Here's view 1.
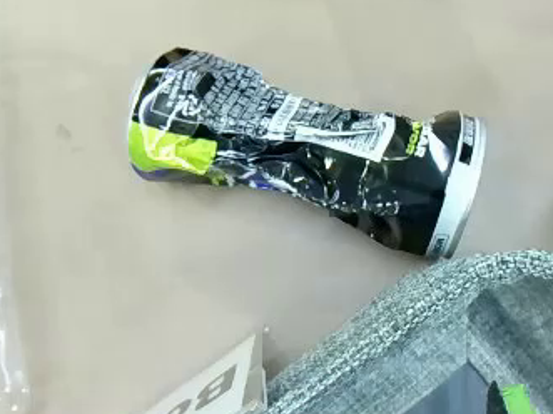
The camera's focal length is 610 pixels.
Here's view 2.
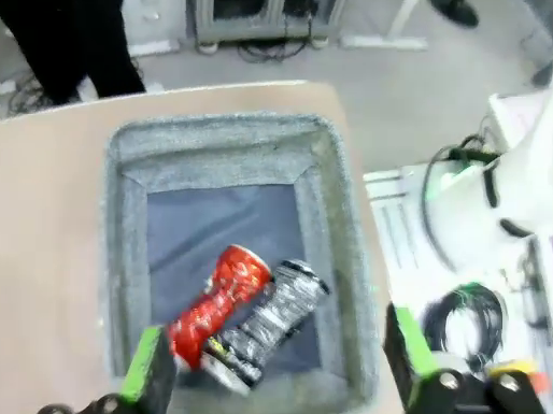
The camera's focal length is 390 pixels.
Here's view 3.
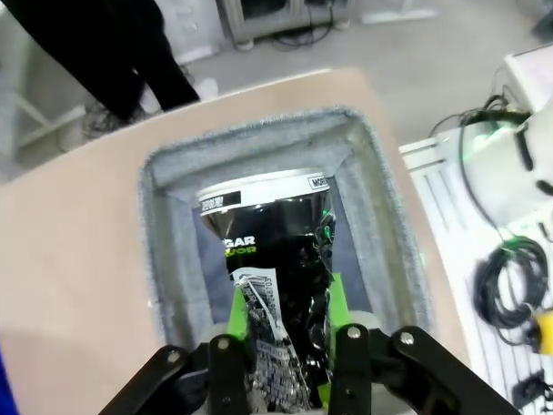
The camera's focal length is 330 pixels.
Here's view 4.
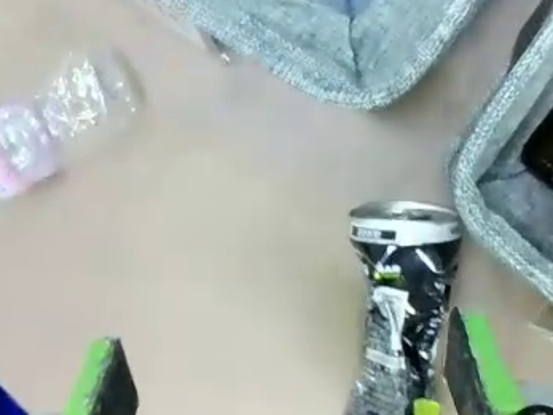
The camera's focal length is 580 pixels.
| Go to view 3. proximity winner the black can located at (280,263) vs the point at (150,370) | the point at (150,370) |
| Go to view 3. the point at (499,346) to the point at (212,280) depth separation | 10cm |
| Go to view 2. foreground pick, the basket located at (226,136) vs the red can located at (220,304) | the red can |
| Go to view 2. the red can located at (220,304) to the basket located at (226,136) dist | 16cm |
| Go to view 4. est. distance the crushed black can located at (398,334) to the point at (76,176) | 22cm |
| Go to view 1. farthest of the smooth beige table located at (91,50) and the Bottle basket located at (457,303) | the smooth beige table |
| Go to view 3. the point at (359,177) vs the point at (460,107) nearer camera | the point at (359,177) |
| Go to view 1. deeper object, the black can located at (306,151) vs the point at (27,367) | the point at (27,367) |
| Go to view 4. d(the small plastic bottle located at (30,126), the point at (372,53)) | 20cm |
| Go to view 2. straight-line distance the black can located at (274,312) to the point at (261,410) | 10cm |
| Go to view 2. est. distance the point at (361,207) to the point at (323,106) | 14cm |
